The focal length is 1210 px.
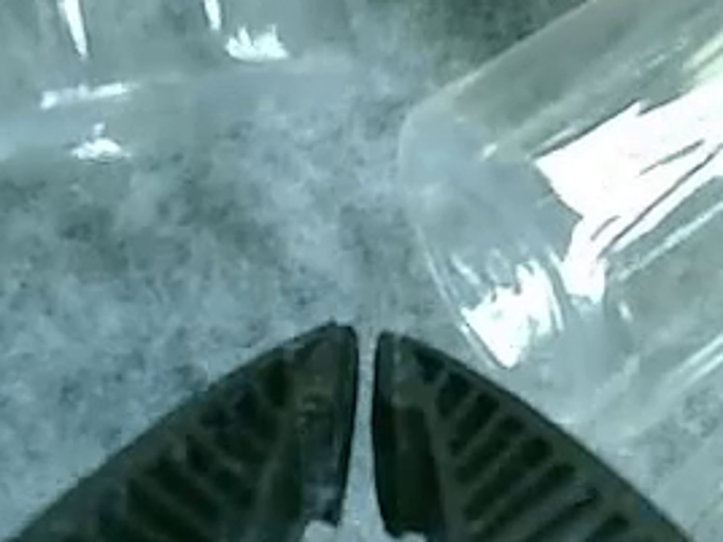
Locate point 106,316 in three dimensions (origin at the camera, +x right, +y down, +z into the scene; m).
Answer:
(-0.027, 0.005, 0.136)

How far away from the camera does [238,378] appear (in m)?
0.12

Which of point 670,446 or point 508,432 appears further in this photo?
point 670,446

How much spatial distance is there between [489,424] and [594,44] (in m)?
0.06

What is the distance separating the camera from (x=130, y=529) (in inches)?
4.00

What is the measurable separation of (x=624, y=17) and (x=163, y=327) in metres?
0.07

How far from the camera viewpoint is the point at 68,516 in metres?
0.10

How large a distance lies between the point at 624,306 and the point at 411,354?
0.04m

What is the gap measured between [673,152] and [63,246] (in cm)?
7.8

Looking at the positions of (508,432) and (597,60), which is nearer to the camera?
(508,432)

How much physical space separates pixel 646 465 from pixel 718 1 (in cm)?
6.3

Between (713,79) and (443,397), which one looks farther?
(713,79)

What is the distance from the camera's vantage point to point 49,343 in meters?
0.13

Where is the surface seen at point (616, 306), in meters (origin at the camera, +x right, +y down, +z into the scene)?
(0.032, 0.005, 0.154)

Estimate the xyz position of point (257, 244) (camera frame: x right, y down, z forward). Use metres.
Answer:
(-0.012, -0.003, 0.141)

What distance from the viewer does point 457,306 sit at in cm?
14.8

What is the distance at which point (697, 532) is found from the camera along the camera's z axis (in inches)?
6.18

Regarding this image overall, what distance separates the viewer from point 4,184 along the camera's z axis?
0.436ft

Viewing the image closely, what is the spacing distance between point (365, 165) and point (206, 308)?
2.5 cm

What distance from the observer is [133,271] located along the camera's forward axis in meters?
0.14

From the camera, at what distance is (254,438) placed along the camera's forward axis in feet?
0.37
